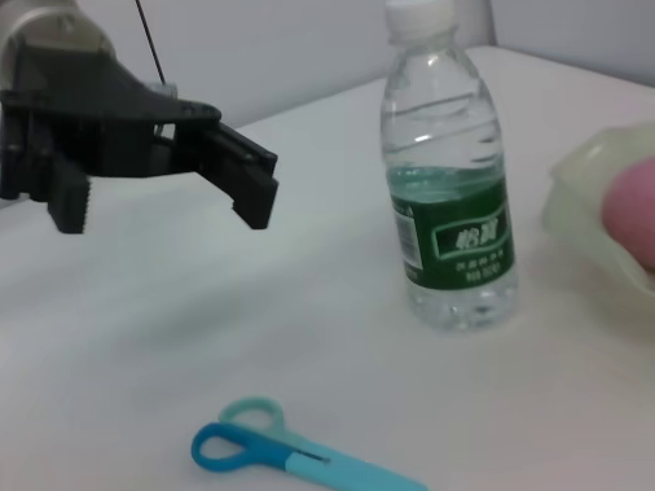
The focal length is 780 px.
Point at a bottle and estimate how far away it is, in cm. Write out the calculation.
Position in the image: (449, 171)
Opposite edges: (386, 168), (503, 149)
Size in the image = √((503 - 386)² + (168 - 149)²) = 119 px
Physical size ≈ 5.7 cm
Distance from the camera = focal length · physical size / size in the image = 780 · 5.7 / 119 = 37.4 cm
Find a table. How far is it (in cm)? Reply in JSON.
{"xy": [254, 332], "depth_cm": 47.8}
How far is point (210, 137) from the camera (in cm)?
35.8
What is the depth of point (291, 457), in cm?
36.3
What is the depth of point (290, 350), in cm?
45.1
